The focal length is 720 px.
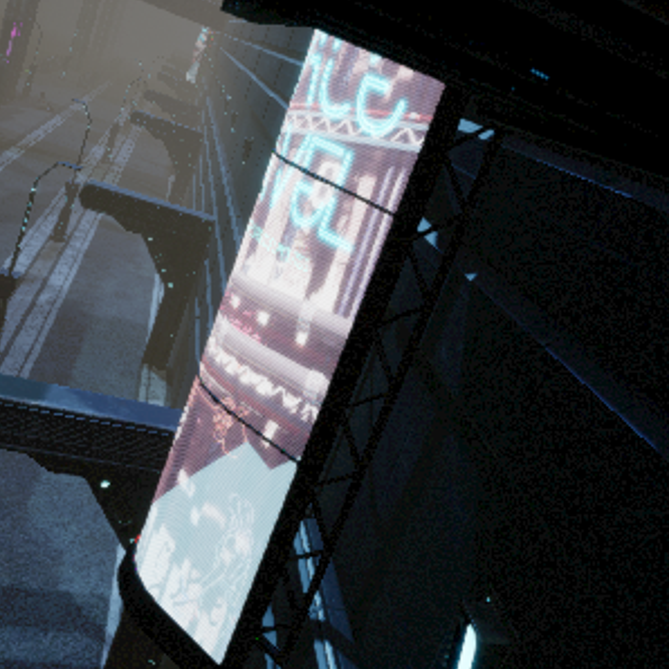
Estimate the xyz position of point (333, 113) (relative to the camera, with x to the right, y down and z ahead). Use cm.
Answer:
(0, -326, 1028)

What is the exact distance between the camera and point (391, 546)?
5570 mm

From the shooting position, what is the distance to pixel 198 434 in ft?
33.1

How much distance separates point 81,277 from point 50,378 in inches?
318

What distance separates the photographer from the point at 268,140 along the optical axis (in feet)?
56.2

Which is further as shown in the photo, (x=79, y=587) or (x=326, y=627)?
(x=79, y=587)

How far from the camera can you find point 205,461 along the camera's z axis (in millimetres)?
10302

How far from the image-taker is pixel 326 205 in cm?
768

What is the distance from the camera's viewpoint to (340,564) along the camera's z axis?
21.1ft

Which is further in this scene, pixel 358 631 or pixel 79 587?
pixel 79 587

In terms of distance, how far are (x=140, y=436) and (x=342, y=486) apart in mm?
4049

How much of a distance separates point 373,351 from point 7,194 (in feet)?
102

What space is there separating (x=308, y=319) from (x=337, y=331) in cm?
55

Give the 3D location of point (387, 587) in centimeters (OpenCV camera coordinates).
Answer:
(41, 183, 549)

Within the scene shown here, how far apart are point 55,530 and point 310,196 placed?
28.4 ft

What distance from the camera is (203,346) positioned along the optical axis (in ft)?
53.8

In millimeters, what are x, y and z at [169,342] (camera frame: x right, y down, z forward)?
(-4862, 117, 22354)

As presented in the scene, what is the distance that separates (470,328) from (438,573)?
63.2 inches

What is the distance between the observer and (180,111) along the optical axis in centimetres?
4800

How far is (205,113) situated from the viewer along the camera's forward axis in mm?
42074
